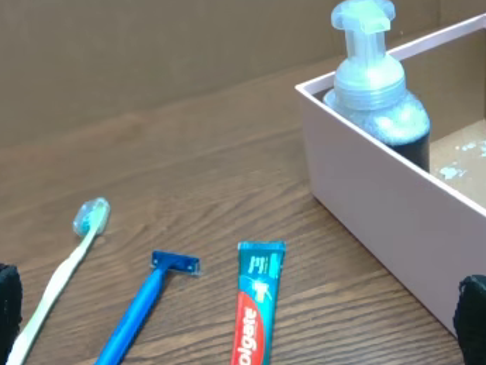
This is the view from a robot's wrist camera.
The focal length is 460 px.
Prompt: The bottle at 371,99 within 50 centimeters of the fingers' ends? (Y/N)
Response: Y.

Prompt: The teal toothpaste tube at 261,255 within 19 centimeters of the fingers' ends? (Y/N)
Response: N.

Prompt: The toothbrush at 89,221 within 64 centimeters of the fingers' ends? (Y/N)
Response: Y.

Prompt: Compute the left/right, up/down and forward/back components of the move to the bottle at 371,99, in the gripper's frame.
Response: Right by 7.9 centimeters, then down by 3.0 centimeters, then forward by 17.9 centimeters.

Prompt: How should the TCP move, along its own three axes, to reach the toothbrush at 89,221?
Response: Left by 13.2 centimeters, then down by 18.1 centimeters, then forward by 26.0 centimeters.

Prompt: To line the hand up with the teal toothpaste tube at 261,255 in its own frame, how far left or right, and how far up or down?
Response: Right by 1.8 centimeters, then down by 15.5 centimeters.

